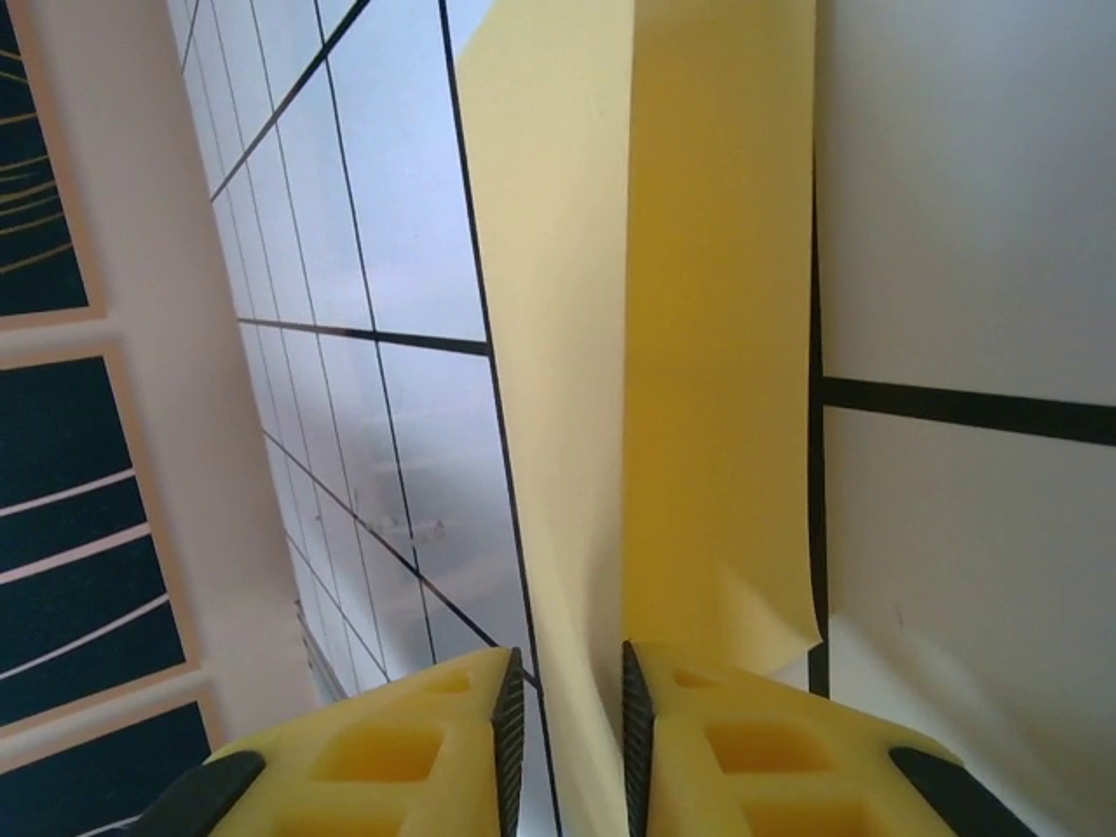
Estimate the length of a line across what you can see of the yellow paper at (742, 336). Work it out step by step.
Actual size ≈ 2.4 cm
Edges: (626, 336), (807, 336)
Size in pixels = 807 - 626 = 181 px
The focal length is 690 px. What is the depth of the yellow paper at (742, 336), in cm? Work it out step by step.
Depth = focal length × actual size / size in pixels = 690 × 2.4 / 181 = 9.1 cm
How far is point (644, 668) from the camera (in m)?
0.080
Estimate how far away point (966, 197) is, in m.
0.072
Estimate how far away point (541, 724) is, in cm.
20.6
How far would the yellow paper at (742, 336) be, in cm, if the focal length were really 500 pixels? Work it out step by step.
Depth = focal length × actual size / size in pixels = 500 × 2.4 / 181 = 6.6 cm
